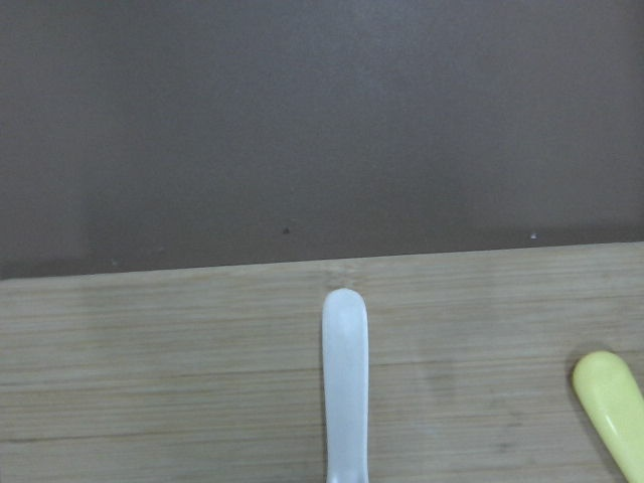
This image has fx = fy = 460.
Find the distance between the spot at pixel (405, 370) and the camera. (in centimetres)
I'd estimate 18.9 centimetres.
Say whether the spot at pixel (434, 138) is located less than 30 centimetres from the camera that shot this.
Yes.
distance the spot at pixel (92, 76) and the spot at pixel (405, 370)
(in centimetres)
It's about 18.3 centimetres.
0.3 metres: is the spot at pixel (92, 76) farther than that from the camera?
No.
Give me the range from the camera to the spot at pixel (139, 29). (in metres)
About 0.201 metres.
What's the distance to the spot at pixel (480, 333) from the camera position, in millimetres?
Somewhere near 188 millimetres.
